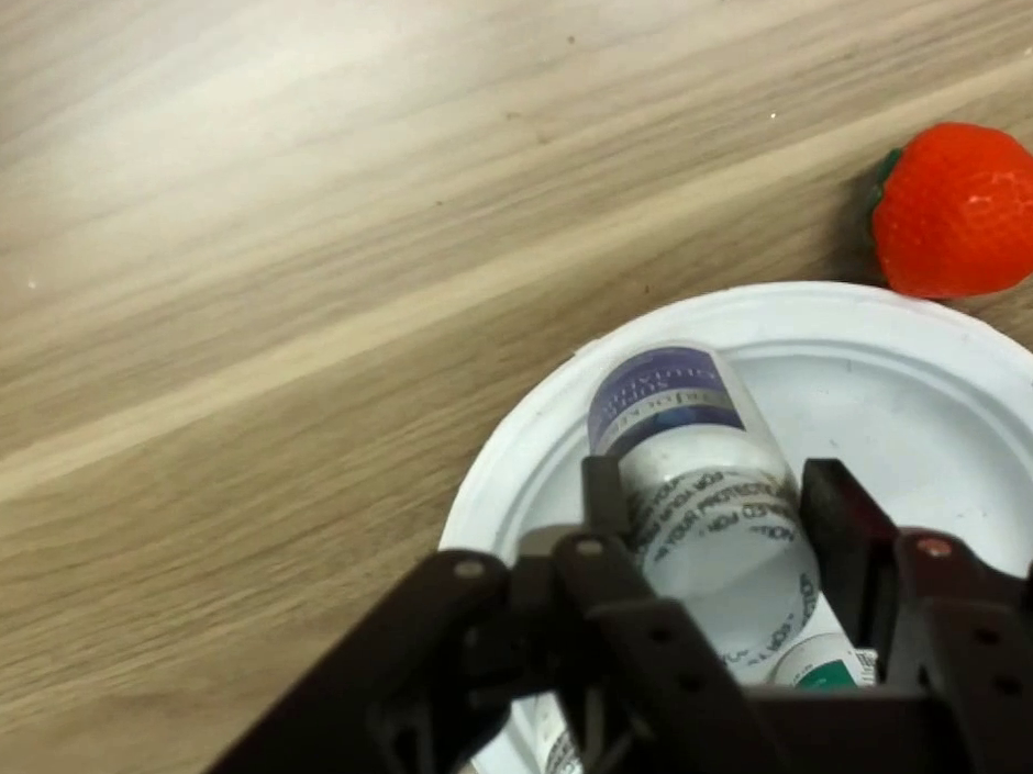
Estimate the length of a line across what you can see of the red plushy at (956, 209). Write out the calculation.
Physical span ≈ 4.5 cm
Endpoints: (908, 141), (1011, 286)
Apparent span = √((1011 - 908)² + (286 - 141)²) = 178 px
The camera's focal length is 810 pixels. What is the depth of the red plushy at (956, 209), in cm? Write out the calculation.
Distance from the camera = focal length · physical span / apparent span = 810 · 4.5 / 178 = 20.5 cm
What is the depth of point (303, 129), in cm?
22.7
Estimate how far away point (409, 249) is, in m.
0.24
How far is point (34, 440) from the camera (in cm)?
24.9
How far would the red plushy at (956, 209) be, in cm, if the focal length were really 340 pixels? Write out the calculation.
Distance from the camera = focal length · physical span / apparent span = 340 · 4.5 / 178 = 8.6 cm
